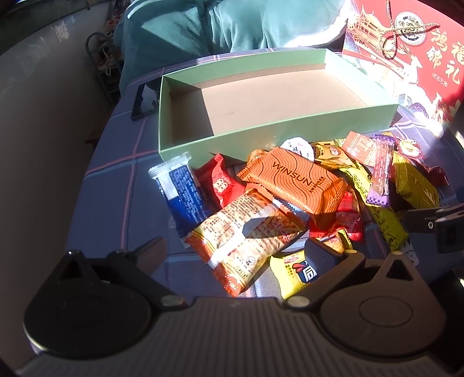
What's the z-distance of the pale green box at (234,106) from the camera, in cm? 37.2 cm
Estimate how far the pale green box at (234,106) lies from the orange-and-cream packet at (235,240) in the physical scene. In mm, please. 255 mm
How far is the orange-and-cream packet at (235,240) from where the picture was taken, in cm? 21.1 cm
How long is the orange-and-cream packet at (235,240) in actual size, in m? 0.102 m
